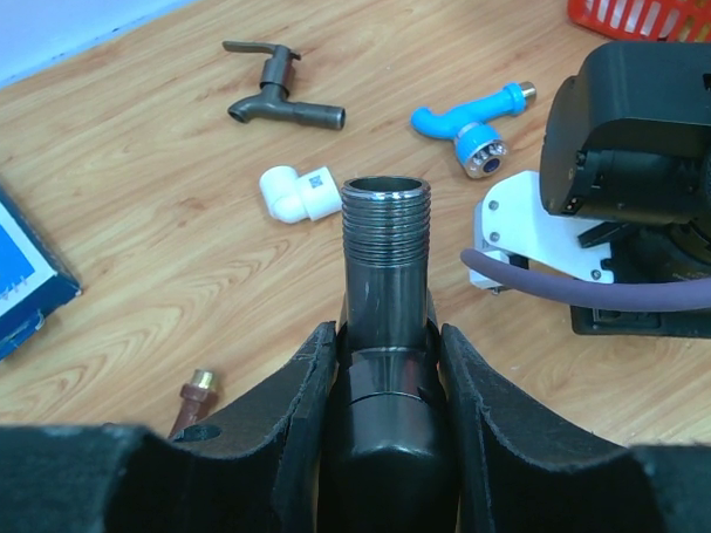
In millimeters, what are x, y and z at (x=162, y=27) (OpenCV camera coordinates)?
(-204, -254, 556)

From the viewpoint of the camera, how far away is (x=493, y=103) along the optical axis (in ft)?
1.415

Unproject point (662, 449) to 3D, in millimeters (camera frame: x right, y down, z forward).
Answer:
(21, 13, 33)

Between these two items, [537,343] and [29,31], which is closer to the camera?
[537,343]

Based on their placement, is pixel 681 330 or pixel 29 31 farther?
pixel 29 31

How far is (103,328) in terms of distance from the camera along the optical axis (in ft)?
1.380

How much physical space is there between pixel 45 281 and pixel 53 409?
9.8 centimetres

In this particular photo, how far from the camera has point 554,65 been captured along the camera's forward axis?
1.534 feet

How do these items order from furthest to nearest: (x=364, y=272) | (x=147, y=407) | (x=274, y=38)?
(x=274, y=38), (x=147, y=407), (x=364, y=272)

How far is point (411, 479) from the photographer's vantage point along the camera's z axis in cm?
8.8

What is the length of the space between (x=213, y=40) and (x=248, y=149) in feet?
0.491

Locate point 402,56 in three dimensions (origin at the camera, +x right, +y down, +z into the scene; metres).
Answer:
(0.047, -0.205, 0.496)

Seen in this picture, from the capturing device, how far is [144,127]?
50.1 cm

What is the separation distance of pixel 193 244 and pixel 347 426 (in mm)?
375

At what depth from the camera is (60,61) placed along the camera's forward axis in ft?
1.818

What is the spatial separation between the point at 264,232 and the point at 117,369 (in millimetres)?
156

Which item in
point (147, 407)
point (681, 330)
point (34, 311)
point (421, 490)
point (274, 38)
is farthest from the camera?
point (274, 38)

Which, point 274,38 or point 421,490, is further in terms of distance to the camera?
point 274,38

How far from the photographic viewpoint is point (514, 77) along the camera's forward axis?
468 millimetres

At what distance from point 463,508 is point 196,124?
18.59 inches

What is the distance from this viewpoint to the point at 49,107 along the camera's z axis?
529 mm

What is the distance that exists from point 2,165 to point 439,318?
0.438 m

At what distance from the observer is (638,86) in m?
0.162
